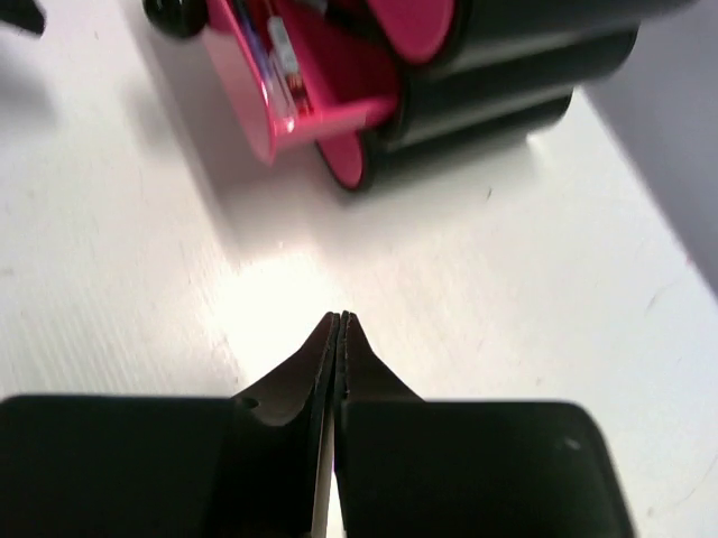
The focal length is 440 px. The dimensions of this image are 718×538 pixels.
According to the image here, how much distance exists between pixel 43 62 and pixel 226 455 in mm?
349

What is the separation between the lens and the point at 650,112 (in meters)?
0.42

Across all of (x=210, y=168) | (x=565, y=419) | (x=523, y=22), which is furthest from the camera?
(x=210, y=168)

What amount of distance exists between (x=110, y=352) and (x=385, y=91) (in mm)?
211

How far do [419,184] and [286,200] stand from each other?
0.10 m

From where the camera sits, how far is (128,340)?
24.7 cm

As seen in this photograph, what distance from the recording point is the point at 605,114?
1.433 ft

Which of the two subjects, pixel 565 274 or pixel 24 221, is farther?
pixel 565 274

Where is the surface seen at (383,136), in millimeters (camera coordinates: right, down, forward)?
(13, -77, 242)

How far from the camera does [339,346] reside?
112 mm

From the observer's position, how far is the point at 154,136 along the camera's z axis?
28.8 cm

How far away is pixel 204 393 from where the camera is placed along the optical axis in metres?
0.25

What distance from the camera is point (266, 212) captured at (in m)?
0.30

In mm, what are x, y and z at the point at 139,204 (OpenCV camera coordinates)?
(-137, -44, 272)

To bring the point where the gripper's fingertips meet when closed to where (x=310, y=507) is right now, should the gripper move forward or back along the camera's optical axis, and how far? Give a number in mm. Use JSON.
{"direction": "back", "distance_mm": 81}

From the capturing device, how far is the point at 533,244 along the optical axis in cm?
35.7

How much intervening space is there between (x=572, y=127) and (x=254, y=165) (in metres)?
0.30

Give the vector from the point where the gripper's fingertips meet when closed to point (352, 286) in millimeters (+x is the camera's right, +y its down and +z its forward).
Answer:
(2, -9, 149)

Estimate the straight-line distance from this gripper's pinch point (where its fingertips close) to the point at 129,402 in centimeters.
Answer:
11.6

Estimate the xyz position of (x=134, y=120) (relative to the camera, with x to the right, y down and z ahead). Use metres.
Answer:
(-0.149, -0.103, 0.287)

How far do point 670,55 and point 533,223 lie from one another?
211 mm

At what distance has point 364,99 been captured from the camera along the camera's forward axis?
0.815 ft

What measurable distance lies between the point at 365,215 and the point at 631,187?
276 millimetres

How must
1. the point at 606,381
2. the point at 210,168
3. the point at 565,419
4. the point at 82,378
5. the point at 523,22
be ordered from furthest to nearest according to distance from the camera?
1. the point at 606,381
2. the point at 210,168
3. the point at 82,378
4. the point at 523,22
5. the point at 565,419

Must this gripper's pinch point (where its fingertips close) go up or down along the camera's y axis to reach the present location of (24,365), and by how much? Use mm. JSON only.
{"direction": "down", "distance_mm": 31}

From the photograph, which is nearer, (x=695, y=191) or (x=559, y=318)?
(x=559, y=318)

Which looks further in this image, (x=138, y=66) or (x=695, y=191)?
(x=695, y=191)
